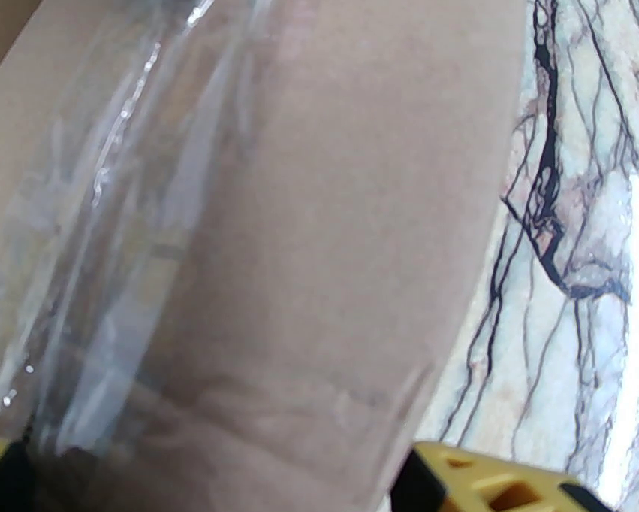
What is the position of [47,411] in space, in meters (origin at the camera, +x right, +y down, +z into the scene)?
(-0.050, 0.031, 0.082)

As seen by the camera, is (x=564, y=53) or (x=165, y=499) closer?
(x=165, y=499)

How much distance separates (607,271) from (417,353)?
0.639 feet

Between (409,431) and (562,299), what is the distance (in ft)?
0.596

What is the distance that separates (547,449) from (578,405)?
0.081 ft

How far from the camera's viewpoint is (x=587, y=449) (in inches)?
7.66

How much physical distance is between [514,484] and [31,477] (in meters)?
0.093

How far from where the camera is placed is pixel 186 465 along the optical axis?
0.076 metres

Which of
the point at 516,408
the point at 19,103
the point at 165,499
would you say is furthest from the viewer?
the point at 516,408

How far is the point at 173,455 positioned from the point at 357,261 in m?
0.044

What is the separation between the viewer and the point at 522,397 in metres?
0.211

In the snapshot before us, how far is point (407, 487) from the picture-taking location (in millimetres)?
91

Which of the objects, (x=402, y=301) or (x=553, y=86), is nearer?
(x=402, y=301)

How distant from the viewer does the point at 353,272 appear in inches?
3.07

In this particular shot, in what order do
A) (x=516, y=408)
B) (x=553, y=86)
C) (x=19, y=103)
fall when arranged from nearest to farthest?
(x=19, y=103) → (x=516, y=408) → (x=553, y=86)

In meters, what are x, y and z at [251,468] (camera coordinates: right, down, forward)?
(-0.009, 0.034, 0.074)

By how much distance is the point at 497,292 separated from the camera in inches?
8.98

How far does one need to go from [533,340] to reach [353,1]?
0.598ft

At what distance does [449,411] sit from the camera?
8.54 inches

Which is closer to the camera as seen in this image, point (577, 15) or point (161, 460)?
point (161, 460)

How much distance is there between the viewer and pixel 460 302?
0.073 meters

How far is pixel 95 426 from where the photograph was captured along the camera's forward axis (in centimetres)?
8.0

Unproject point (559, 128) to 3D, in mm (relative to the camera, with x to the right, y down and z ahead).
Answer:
(135, -65, 242)
